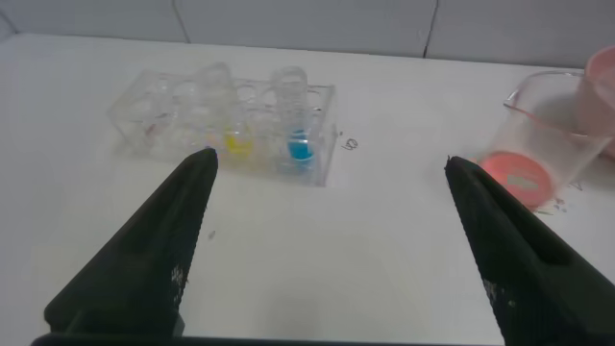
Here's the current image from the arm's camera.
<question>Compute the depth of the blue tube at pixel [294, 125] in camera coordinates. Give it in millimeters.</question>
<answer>304 millimeters</answer>
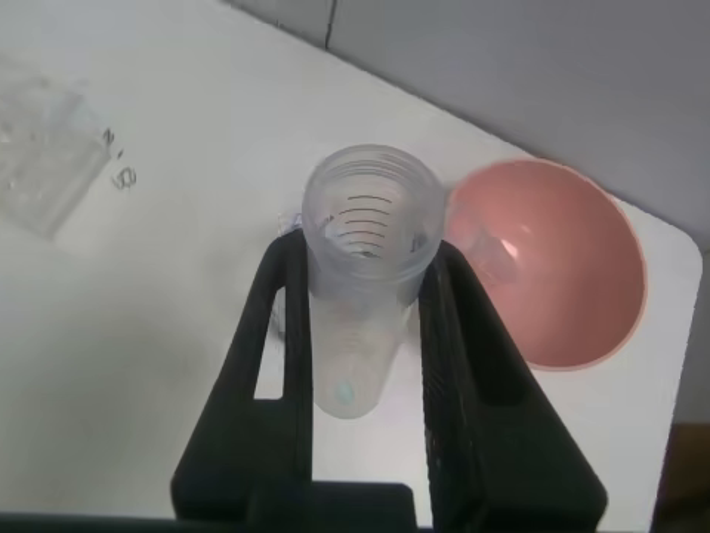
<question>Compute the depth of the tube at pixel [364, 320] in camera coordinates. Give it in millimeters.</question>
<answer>123 millimeters</answer>
